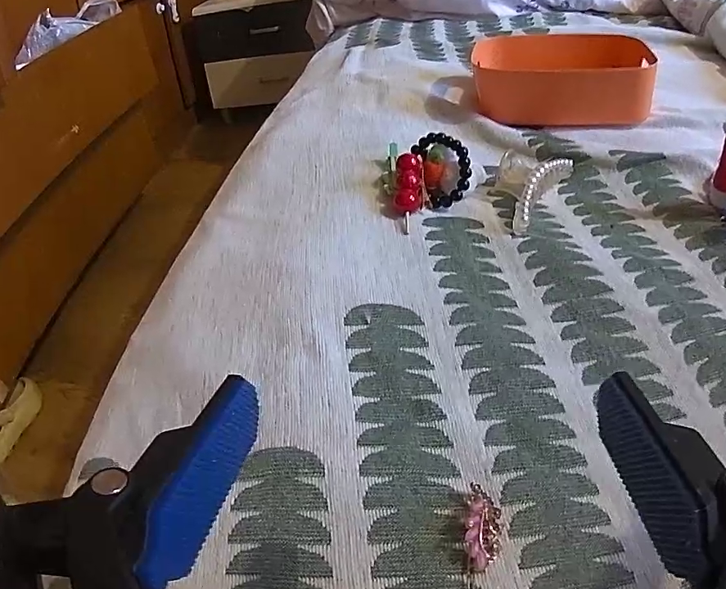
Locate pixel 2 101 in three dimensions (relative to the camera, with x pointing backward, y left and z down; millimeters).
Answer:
(-621, 595, -288)

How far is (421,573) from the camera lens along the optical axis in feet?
0.61

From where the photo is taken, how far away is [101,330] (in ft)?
3.13

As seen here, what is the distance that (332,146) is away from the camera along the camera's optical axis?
471 mm

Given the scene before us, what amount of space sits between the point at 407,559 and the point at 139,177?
1.18 meters

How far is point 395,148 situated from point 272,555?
0.34 m

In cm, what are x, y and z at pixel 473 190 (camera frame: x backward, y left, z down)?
(-39.5, -8.9, -8.4)

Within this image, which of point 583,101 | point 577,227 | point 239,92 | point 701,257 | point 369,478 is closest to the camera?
point 369,478

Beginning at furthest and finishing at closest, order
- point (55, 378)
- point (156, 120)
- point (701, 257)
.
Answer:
point (156, 120)
point (55, 378)
point (701, 257)

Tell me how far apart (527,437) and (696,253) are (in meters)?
0.20

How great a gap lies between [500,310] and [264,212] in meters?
0.21

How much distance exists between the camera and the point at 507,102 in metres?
0.46

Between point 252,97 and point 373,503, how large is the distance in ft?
5.14

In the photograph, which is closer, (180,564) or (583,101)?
(180,564)

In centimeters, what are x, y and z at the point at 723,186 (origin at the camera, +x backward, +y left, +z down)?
(-30.3, -26.8, -7.6)

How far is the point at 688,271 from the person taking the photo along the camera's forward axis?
289mm

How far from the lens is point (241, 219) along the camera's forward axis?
0.41 m

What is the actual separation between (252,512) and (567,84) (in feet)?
1.44

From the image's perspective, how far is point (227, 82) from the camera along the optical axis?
59.75 inches

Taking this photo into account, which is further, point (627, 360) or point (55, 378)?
point (55, 378)

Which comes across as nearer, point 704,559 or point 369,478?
point 704,559

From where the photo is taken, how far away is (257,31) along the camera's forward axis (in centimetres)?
137.8

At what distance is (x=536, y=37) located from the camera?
0.52 metres
